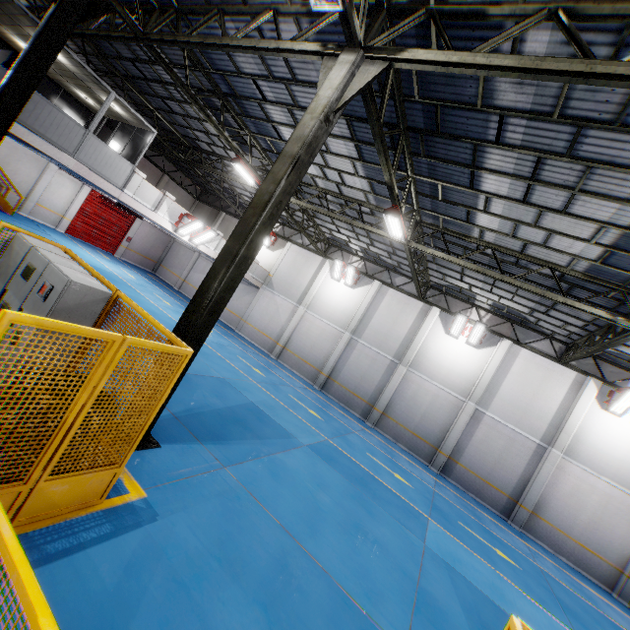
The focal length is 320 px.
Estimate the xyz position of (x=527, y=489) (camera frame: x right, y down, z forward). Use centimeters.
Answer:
(1008, 830, 1496)

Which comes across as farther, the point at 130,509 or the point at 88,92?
the point at 88,92

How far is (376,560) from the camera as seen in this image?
6199 millimetres

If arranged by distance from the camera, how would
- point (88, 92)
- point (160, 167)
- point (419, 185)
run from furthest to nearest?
1. point (160, 167)
2. point (88, 92)
3. point (419, 185)

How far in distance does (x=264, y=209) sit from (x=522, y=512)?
58.9 feet

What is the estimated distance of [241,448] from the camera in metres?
7.43

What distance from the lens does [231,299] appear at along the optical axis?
993 inches

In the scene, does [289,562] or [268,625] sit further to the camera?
[289,562]

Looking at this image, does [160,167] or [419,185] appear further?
[160,167]

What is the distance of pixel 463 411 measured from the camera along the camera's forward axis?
16734 millimetres

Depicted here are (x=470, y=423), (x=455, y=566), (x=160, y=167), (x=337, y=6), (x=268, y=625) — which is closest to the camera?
(x=268, y=625)

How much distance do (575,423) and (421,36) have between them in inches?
673

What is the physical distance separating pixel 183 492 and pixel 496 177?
10.0 metres

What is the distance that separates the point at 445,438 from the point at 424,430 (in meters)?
1.10

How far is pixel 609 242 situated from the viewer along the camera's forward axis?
27.1 ft

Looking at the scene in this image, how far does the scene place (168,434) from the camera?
20.7 ft

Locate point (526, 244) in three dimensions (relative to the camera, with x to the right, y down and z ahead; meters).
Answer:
(6.83, -2.28, 10.20)

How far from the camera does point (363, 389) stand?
63.2ft

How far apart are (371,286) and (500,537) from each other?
45.3 ft

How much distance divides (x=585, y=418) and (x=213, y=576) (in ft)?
59.0

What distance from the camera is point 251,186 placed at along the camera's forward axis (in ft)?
54.5

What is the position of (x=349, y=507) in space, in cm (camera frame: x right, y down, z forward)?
(85, 468, 766)

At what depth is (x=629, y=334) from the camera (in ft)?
32.1
